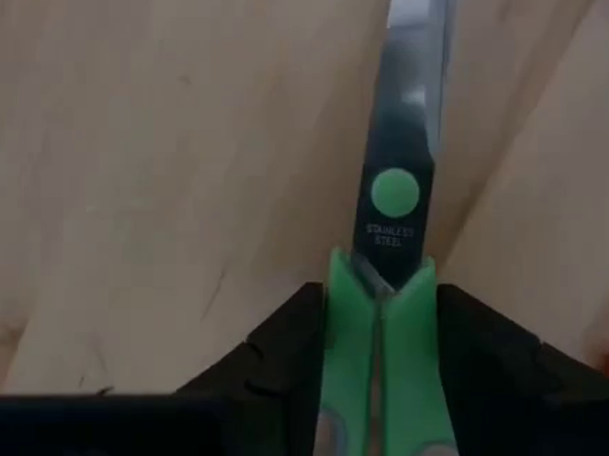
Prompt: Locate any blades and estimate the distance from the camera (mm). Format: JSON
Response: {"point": [409, 99], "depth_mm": 94}

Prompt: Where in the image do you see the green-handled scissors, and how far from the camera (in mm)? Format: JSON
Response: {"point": [391, 196], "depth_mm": 95}

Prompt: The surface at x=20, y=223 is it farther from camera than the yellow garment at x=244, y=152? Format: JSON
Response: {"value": null}

